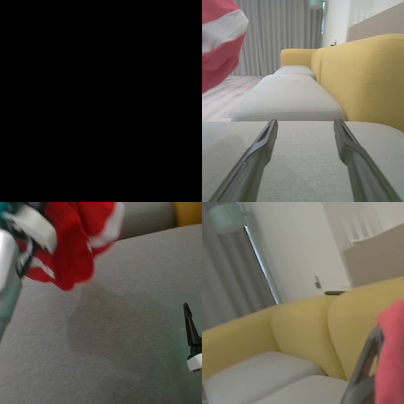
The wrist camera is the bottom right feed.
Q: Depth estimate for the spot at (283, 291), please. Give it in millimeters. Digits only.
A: 3272
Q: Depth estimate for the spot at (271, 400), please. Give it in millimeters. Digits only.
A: 1402
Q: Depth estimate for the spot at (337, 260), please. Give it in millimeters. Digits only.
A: 1942
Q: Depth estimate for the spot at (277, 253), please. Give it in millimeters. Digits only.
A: 3012
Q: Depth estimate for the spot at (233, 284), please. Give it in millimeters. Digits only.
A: 3630
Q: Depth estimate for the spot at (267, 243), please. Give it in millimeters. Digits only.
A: 3156
